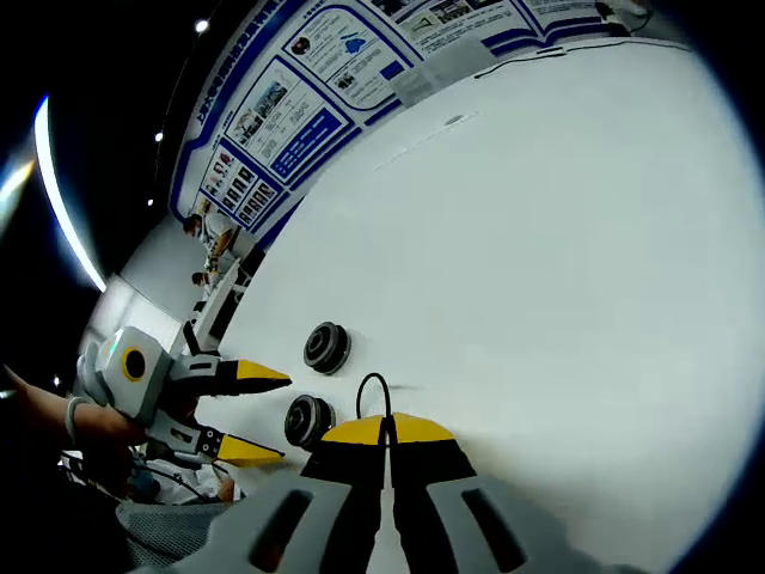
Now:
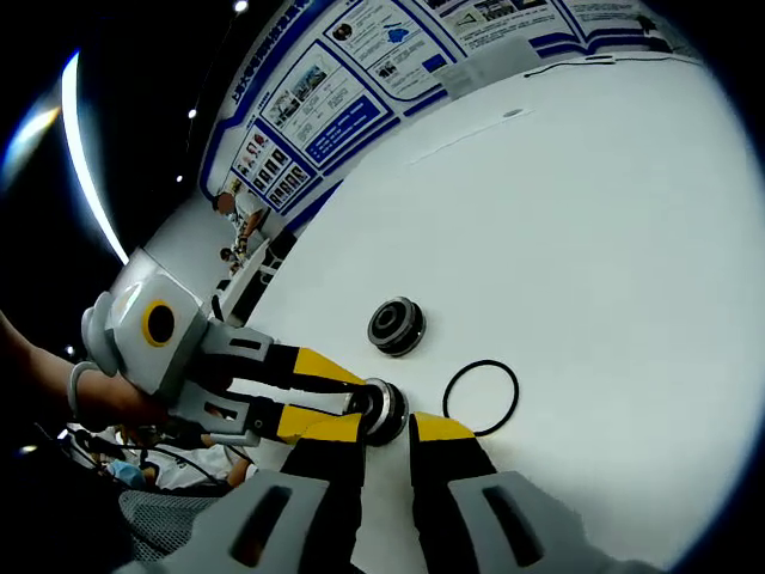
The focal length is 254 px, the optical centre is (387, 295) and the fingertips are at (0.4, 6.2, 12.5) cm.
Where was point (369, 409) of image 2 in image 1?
[300, 422]
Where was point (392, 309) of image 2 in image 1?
[320, 333]
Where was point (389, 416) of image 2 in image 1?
[315, 428]
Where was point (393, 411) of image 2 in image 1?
[319, 423]
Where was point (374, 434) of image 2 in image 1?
[306, 442]
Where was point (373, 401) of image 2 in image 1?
[303, 414]
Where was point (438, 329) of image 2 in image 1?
[363, 347]
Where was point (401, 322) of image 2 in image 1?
[326, 344]
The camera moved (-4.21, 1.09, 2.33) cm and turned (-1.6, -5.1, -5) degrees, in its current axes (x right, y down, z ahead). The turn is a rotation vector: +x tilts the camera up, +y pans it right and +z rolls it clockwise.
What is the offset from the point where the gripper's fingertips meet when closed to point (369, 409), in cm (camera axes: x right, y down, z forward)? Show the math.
In image 1: (300, 422)
Lens distortion: too large to triangulate
Depth ≈ 13.9 cm
Right of the camera ≈ -1.0 cm
Down from the camera ≈ 6.7 cm
From the fingertips = (right, down, depth) − fingertips = (-1.0, 6.7, 13.9) − (0.4, 6.2, 12.5) = (-1.4, 0.5, 1.4) cm
Between the fingers? maybe
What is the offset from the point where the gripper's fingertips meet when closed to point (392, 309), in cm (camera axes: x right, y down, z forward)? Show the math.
In image 1: (320, 333)
Lens distortion: small
With the camera's turn undone = (320, 333) rotated by (1.6, 5.1, 5) degrees = (341, 320)
Parallax in x = 341 − 392 = -51 px
Pixels from centre = 341 − 387 = -46 px
Depth = (focal length × move right − pixels from centre × move ahead) / parallax = (254 × (-4.21) − (-46) × 2.33) / (-51) = (-1069.34 − (-107.18)) / (-51) = -962.16 / (-51) = 18.9 cm
Right of the camera = (x − centre x) × depth / focal length = (392 − 387) × 18.9 / 254 = 0.4 cm
Down from the camera = (y − centre y) × depth / focal length = (309 − 295) × 18.9 / 254 = 1.0 cm
From the fingertips = (right, down, depth) − fingertips = (0.4, 1.0, 18.9) − (0.4, 6.2, 12.5) = (0.0, -5.2, 6.4) cm
Between the fingers? no
